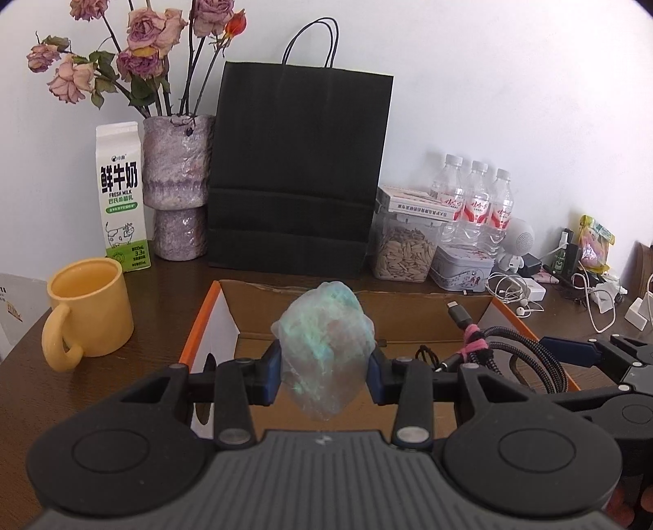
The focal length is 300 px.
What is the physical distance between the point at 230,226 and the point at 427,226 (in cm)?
30.5

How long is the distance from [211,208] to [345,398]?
39.5cm

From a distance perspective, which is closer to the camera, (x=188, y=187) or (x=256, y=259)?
(x=188, y=187)

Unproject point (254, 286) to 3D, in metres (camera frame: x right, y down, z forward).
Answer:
(-0.070, 0.014, 0.300)

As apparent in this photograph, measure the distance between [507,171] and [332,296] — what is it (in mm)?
566

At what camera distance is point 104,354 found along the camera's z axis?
255mm

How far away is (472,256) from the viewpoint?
497 millimetres

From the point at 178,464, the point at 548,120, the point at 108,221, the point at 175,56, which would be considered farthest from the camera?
the point at 548,120

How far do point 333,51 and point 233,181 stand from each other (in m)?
0.29

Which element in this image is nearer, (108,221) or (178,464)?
(178,464)

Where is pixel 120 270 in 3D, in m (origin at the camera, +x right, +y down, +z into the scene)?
(-0.218, -0.002, 0.273)

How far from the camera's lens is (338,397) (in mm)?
125

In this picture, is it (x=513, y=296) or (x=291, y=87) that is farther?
(x=513, y=296)

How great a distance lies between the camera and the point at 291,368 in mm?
124

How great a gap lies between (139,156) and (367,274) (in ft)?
1.35

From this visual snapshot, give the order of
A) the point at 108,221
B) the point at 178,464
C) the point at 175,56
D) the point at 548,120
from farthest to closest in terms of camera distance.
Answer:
the point at 548,120, the point at 175,56, the point at 108,221, the point at 178,464

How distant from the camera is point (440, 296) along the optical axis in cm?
32.9

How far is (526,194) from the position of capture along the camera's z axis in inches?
22.44

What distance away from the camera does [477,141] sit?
51.8cm

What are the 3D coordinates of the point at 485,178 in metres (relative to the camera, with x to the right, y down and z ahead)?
(0.322, -0.188, 0.529)

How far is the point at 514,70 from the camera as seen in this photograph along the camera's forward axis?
0.45 meters

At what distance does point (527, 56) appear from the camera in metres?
0.43

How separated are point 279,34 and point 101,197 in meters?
0.40
